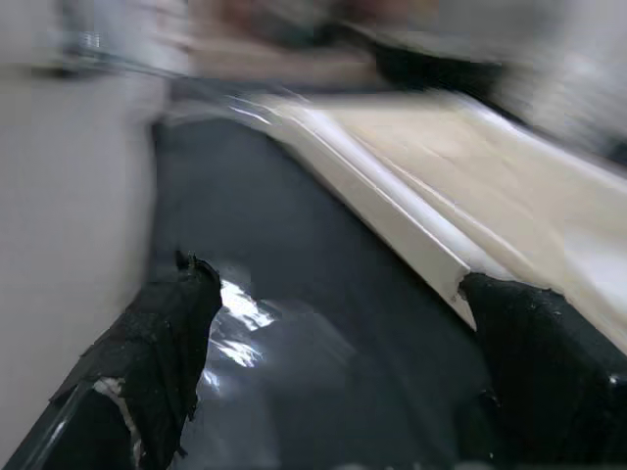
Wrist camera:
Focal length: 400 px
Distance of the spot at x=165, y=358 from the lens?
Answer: 7.0 cm
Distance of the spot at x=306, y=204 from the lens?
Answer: 37.5 cm
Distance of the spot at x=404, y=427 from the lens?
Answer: 20.4 cm
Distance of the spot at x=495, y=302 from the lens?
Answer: 8.9 cm
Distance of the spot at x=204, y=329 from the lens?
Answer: 9.0 cm
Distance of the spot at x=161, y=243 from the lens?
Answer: 30.4 cm
